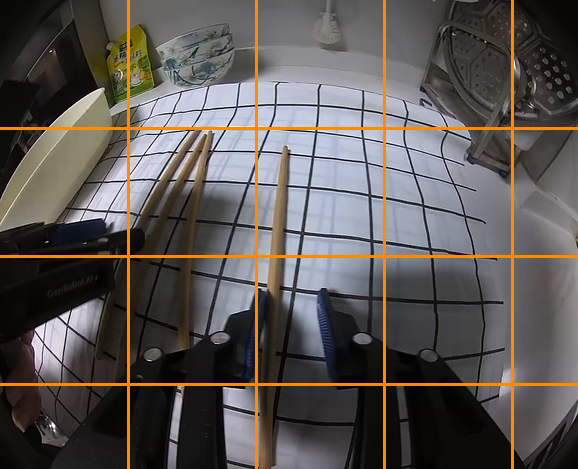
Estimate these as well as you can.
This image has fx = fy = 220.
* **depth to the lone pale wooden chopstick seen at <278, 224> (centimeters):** 15
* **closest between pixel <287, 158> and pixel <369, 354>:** pixel <369, 354>
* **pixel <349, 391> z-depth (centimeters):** 10
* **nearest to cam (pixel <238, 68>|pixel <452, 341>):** pixel <452, 341>
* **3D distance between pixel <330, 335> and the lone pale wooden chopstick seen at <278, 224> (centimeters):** 9
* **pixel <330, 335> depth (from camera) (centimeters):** 8
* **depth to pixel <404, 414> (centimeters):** 9
